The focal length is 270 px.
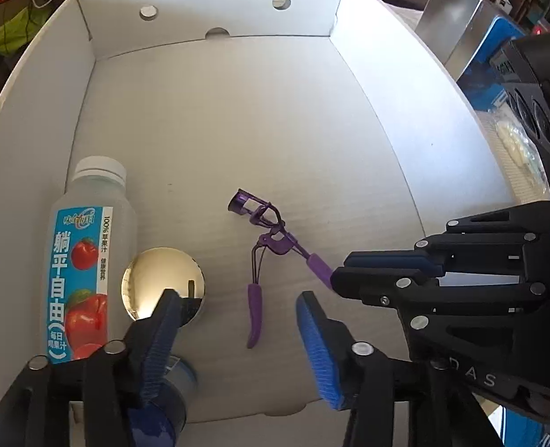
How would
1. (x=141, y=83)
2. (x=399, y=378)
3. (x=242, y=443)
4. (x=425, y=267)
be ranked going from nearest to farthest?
1. (x=399, y=378)
2. (x=425, y=267)
3. (x=242, y=443)
4. (x=141, y=83)

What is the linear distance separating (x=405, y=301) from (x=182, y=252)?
0.114m

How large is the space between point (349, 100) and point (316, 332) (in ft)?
0.808

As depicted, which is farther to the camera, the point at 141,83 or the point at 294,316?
the point at 141,83

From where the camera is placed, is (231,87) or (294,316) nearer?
(294,316)

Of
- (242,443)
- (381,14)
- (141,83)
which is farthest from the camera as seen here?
(141,83)

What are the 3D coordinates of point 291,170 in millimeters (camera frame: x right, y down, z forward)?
(14, -42, 218)

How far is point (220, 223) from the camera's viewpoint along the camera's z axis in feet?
0.635

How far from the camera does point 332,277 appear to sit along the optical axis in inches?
5.29

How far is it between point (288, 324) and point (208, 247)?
0.077 metres

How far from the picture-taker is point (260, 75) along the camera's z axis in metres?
0.252

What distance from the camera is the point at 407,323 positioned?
0.081m

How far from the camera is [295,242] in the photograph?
19.3 centimetres

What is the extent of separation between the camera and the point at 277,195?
0.209m

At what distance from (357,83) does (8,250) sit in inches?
13.67

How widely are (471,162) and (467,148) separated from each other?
10 mm

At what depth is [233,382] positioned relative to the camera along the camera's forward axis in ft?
0.513

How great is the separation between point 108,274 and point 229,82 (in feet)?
0.692

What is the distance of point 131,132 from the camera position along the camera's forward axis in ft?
0.683

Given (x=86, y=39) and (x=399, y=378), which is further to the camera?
(x=86, y=39)

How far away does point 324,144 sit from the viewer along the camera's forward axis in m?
0.233

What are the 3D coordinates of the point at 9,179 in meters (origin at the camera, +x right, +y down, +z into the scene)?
(-0.153, -0.026, 0.101)

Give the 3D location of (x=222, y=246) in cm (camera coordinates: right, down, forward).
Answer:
(-3.6, 1.6, 18.8)
